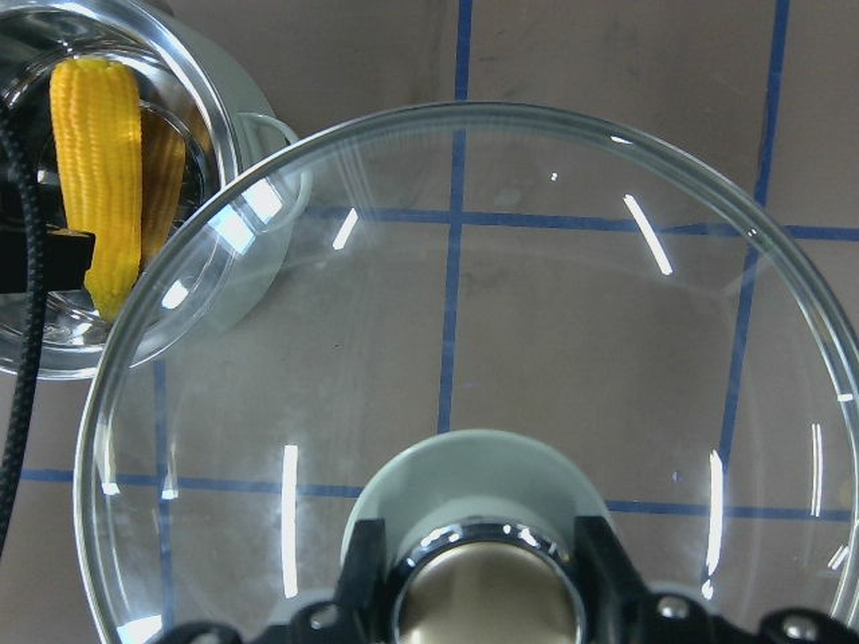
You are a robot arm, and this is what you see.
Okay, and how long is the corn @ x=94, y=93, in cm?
Approximately 16.7 cm.

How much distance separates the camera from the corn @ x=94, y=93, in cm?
38.5 cm or so.

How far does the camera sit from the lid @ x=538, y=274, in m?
It's about 0.496 m away.

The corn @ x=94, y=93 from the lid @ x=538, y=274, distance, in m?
About 0.332 m apart.

